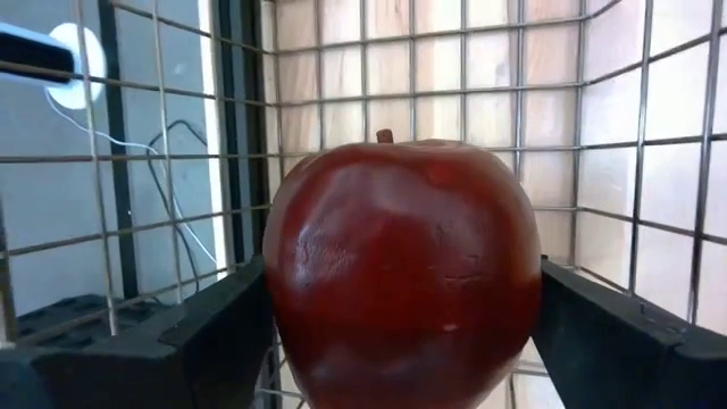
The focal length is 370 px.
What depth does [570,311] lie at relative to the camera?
8.2 cm

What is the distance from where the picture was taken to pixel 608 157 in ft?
0.547

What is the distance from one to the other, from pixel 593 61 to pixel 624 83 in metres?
0.016

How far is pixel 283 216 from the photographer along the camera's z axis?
84 mm

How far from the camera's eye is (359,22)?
0.190m

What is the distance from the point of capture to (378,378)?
7.8cm

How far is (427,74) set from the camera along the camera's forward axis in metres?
0.184

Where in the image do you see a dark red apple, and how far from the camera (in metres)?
[404,273], 0.075 metres

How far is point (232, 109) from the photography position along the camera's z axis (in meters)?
0.198

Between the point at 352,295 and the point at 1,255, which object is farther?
the point at 1,255

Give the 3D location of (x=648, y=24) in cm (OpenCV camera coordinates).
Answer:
(11.6, -7.6, 15.0)

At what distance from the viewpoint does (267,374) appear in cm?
22.2

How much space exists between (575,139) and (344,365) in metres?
0.151

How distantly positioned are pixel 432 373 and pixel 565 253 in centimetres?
12.9

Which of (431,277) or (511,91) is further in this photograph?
(511,91)

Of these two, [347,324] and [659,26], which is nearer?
[347,324]

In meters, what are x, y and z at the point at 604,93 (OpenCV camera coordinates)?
(0.107, -0.051, 0.164)

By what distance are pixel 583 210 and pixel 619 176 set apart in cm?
2.1
